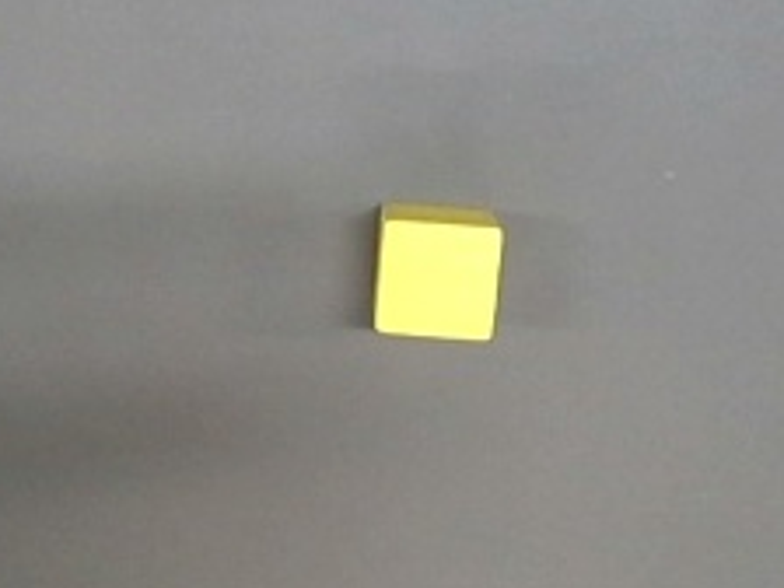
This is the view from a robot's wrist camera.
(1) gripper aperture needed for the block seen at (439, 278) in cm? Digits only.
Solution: 5.4
